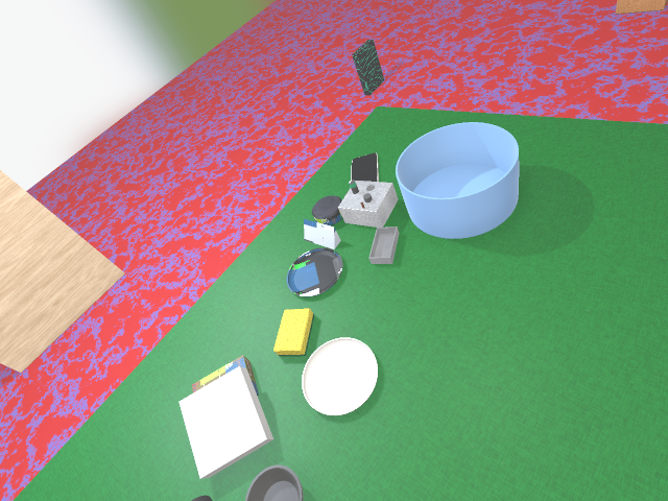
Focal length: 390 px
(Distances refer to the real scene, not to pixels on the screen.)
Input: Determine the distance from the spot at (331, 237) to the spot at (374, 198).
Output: Approx. 13.7cm.
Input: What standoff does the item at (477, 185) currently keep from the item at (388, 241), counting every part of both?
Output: Approx. 4.0cm.
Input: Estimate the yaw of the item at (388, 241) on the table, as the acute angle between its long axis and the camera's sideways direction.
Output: Approx. 74°.
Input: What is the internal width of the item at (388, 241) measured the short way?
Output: Approx. 4.4cm.
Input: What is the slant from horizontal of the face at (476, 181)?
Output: Approx. 0°.
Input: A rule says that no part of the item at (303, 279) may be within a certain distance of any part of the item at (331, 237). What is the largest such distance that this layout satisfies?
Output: Approx. 1.2cm.
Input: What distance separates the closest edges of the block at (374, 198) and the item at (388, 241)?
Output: Approx. 1.8cm.
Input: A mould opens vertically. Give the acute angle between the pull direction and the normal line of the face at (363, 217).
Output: Approx. 90°.
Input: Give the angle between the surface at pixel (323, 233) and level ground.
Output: Approx. 59°.
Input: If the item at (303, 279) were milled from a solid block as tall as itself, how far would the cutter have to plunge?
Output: Approx. 0.9cm.
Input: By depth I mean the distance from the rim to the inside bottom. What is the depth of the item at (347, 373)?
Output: Approx. 1.0cm.
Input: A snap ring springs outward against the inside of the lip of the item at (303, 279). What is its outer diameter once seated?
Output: Approx. 13.4cm.
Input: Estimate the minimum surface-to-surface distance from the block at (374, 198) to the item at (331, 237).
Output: Approx. 5.4cm.
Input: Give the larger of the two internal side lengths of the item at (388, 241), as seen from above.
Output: Approx. 8.6cm.
